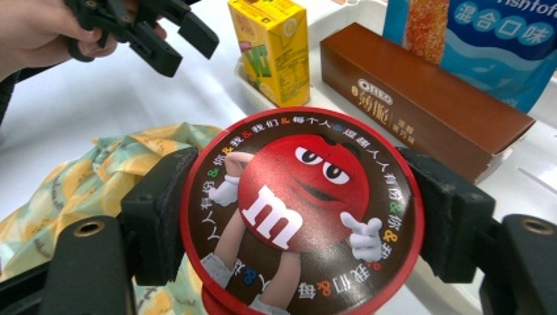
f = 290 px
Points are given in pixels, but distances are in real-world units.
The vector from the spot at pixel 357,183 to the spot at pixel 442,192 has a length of two centimetres.
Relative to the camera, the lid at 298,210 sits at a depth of eight centimetres.
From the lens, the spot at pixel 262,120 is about ten centimetres away.
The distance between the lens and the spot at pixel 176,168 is eight centimetres.
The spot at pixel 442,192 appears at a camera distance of eight centimetres.
